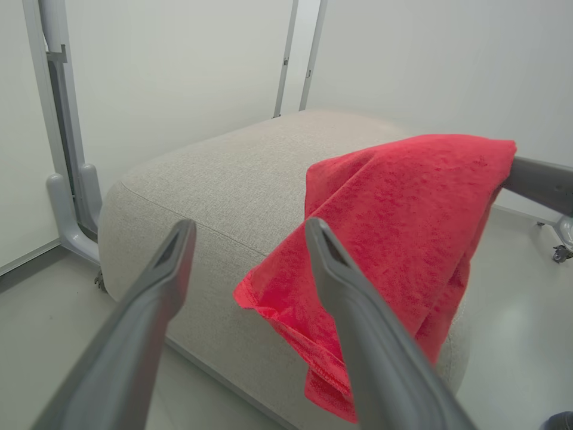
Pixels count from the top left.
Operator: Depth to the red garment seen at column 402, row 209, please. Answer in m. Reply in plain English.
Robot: Looks like 0.183 m.
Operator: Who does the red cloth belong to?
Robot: Can't tell from the photo
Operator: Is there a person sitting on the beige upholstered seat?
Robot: No, nobody is sitting on it.
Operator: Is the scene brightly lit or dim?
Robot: Brightly lit, with soft, even light
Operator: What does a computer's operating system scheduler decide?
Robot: Which task runs on the processor next
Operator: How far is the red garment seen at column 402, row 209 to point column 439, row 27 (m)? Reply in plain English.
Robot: About 1.243 m, straight-line.
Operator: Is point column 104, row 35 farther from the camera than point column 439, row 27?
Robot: No
